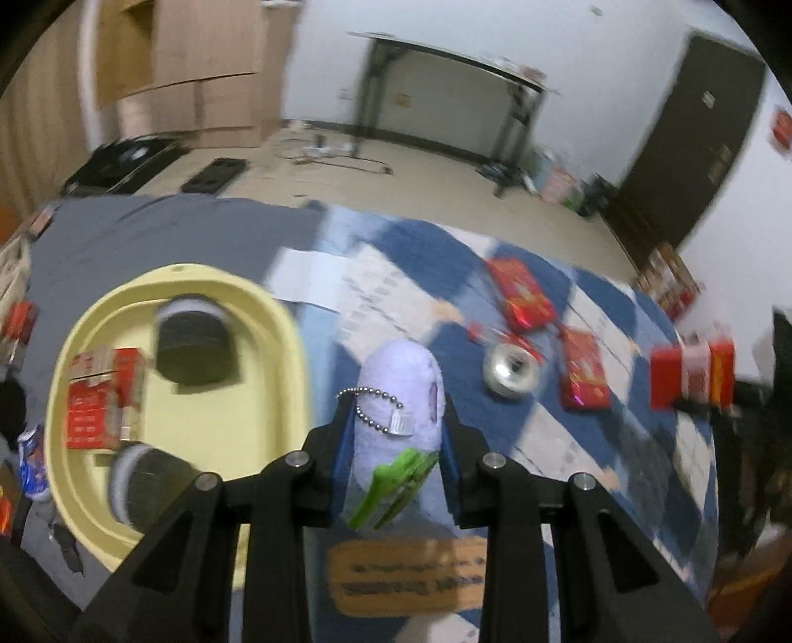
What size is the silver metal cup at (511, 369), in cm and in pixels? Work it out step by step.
True size ≈ 4.9 cm
Edges: (502, 397), (519, 345)
Size in the image = √((519 − 502)² + (397 − 345)²) = 55 px
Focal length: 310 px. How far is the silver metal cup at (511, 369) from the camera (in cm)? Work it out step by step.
Distance = focal length × true size ÷ size in the image = 310 × 4.9 ÷ 55 = 27.6 cm
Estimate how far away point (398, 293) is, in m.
0.307
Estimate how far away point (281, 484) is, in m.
0.063
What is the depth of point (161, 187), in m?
1.054
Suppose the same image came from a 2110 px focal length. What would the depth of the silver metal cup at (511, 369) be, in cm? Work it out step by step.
Distance = focal length × true size ÷ size in the image = 2110 × 4.9 ÷ 55 = 188.0 cm
